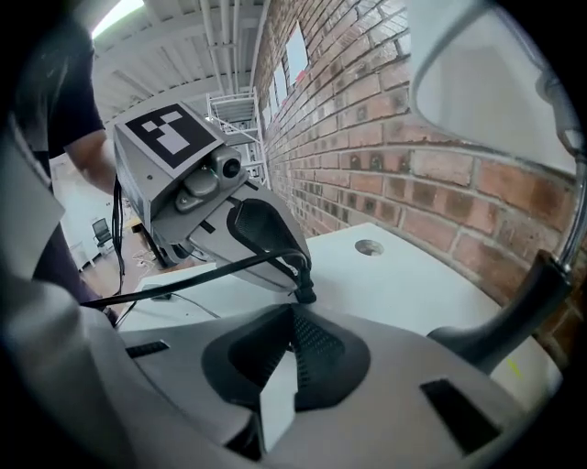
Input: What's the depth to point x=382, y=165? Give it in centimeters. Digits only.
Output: 26.1
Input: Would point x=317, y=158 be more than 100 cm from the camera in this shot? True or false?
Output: false
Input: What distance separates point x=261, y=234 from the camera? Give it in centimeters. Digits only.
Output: 15.6
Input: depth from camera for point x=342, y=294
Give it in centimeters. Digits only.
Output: 17.0
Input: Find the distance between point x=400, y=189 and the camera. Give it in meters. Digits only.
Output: 0.238
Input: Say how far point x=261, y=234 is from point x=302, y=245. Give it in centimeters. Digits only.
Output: 4.8
